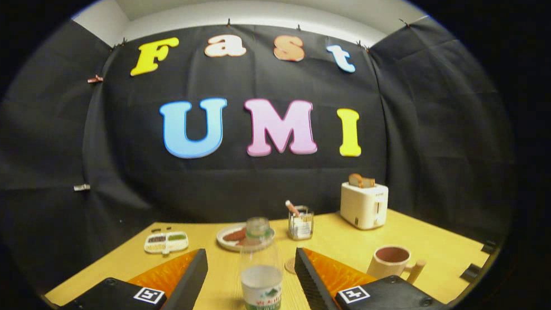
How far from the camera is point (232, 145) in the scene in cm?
79.4

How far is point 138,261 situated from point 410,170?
1.433 m

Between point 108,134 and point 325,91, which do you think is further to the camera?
point 325,91

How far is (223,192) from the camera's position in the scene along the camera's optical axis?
761 millimetres

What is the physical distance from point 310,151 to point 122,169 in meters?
0.948

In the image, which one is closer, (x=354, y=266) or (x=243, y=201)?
(x=354, y=266)

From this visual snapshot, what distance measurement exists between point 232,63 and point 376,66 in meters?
1.101

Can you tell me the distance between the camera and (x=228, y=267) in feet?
1.242

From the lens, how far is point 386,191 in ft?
1.861

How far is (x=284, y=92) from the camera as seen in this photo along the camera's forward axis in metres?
0.895

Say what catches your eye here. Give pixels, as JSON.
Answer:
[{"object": "clear plastic bottle", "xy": [260, 271]}, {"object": "wooden tabletop", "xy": [429, 241]}]

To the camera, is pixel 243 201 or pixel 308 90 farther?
pixel 308 90

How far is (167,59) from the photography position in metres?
0.763

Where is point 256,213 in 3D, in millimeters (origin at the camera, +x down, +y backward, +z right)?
(301, -783, -82)

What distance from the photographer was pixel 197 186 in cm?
73.8

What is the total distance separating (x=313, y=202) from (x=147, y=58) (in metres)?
1.323

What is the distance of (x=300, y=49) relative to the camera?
978mm

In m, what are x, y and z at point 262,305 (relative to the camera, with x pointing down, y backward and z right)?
(0.242, -0.172, -0.011)
